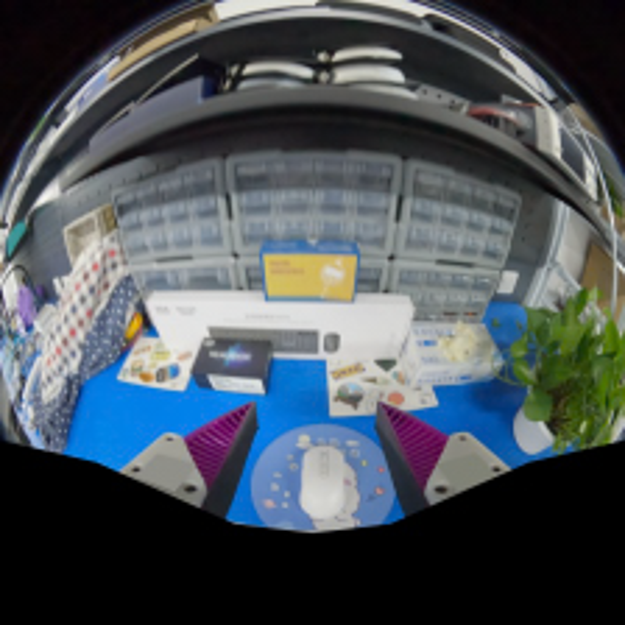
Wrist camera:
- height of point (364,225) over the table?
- Approx. 25.8 cm.
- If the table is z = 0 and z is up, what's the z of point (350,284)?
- Approx. 17.9 cm.
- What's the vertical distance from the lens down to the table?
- Approx. 38.4 cm.
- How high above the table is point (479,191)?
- Approx. 35.8 cm.
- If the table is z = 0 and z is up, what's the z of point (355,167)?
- Approx. 35.9 cm.
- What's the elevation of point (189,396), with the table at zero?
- Approx. 0.0 cm.
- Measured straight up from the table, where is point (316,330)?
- Approx. 8.0 cm.
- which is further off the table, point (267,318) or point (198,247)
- Point (198,247).
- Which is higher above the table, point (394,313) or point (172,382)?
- Point (394,313).
